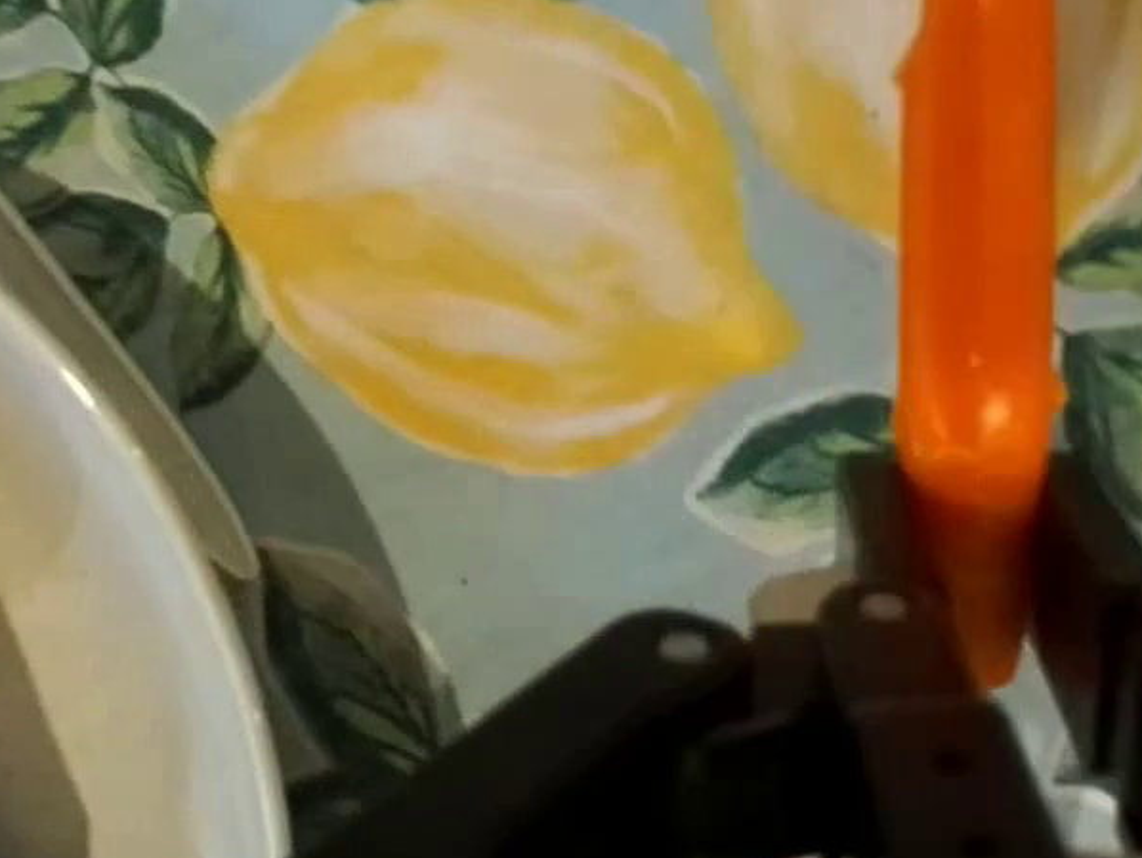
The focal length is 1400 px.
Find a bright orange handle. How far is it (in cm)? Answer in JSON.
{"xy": [980, 83], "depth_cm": 15.5}
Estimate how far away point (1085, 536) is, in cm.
14.6
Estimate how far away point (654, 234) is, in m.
0.20
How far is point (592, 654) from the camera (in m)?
0.12
